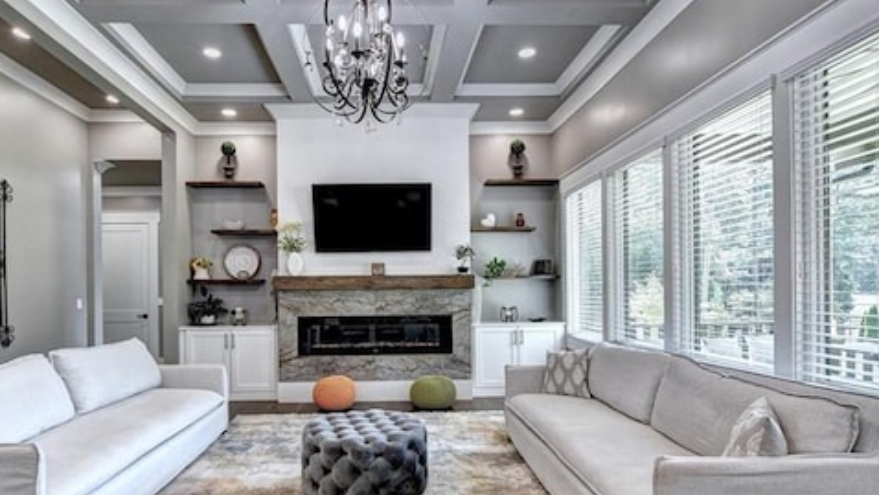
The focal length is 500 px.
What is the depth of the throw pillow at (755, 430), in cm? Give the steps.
Endpoints: (721, 453), (788, 453)
True size: about 25.5 cm
Size in the image = 788 - 721 = 67 px
Depth = focal length * true size / size in the image = 500 * 25.5 / 67 = 190.3 cm
